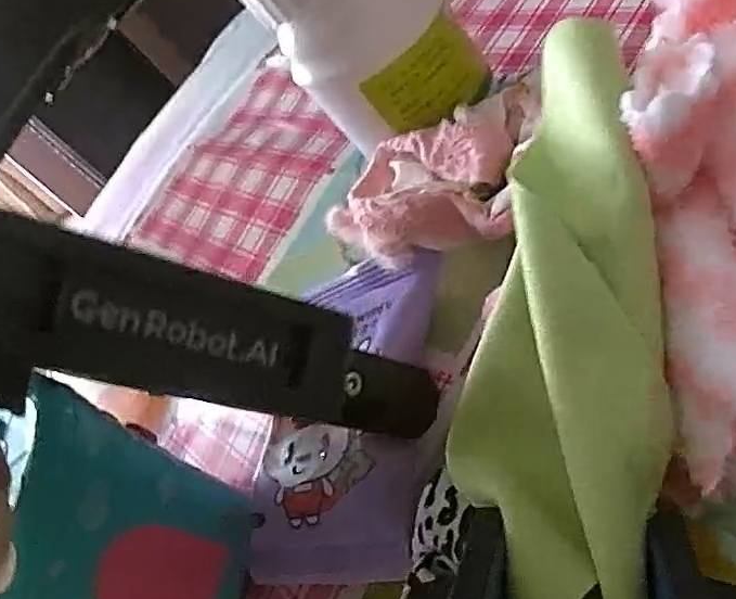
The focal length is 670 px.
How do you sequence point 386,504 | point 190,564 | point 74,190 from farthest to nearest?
1. point 74,190
2. point 190,564
3. point 386,504

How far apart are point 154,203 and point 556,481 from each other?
1.048 feet

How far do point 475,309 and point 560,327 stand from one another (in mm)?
85

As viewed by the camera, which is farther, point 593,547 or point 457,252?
point 457,252

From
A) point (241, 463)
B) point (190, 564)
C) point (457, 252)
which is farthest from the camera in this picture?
point (241, 463)

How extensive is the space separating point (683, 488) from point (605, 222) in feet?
0.174

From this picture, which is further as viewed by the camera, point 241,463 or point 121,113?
point 121,113

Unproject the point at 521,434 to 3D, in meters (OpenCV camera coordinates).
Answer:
(0.027, 0.024, 0.116)

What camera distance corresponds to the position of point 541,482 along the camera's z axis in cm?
11.0

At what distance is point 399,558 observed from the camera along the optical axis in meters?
0.145

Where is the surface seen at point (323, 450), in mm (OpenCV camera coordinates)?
(-13, 39, 171)

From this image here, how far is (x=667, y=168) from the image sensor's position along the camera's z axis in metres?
0.114

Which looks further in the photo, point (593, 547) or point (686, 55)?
point (686, 55)

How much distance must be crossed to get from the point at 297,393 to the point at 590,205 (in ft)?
0.210

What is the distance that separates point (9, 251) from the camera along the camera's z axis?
0.267 feet

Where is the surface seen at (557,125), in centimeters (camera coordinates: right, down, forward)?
(3.8, -3.6, 13.1)

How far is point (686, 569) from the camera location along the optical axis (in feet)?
0.279

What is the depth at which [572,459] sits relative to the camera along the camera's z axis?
0.333 ft

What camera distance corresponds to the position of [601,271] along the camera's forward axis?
116 mm

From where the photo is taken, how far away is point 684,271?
118mm

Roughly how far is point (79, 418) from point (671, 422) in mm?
141

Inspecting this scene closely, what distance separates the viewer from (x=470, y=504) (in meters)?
0.117

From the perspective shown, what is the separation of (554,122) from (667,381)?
0.191 feet
